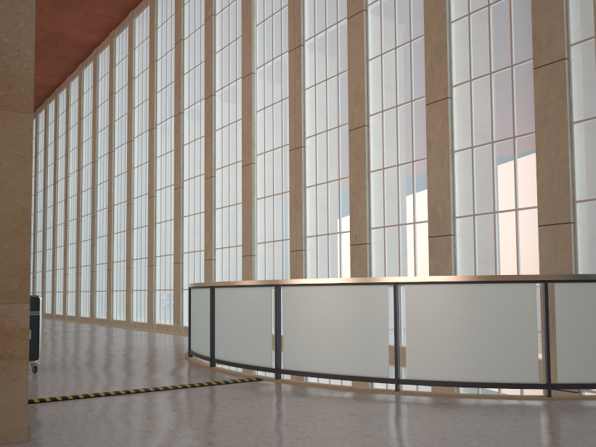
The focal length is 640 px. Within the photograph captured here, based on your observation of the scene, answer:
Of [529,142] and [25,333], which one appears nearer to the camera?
[25,333]

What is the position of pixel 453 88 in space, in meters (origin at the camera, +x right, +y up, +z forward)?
(3.96, 3.45, 16.45)

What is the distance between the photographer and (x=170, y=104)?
31.8 meters

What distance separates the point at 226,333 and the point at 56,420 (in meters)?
4.99

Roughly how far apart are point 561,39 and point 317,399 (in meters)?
9.56

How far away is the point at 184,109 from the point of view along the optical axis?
3040 cm

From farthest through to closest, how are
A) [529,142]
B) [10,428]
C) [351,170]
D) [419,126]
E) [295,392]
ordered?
[351,170], [419,126], [529,142], [295,392], [10,428]

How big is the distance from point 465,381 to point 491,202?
22.6ft

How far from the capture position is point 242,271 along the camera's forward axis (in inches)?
976

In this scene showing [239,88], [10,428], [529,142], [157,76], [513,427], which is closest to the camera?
[10,428]

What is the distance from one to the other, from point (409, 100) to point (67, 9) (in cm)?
2608

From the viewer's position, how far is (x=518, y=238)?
47.6 feet

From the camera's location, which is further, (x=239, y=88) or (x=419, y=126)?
(x=239, y=88)

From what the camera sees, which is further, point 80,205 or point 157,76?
point 80,205

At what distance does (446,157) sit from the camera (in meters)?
16.3

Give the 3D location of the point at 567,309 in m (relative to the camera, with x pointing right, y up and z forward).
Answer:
(3.88, -1.24, 9.11)

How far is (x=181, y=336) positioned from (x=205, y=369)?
1040cm

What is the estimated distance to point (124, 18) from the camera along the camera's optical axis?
3776 cm

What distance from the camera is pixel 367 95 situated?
63.1ft

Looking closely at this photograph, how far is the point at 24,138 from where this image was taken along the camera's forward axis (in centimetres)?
709

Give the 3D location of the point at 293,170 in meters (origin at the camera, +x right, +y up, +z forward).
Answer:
(-0.14, 1.82, 22.14)

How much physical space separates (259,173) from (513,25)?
460 inches

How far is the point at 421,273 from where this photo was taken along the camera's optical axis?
1699 centimetres
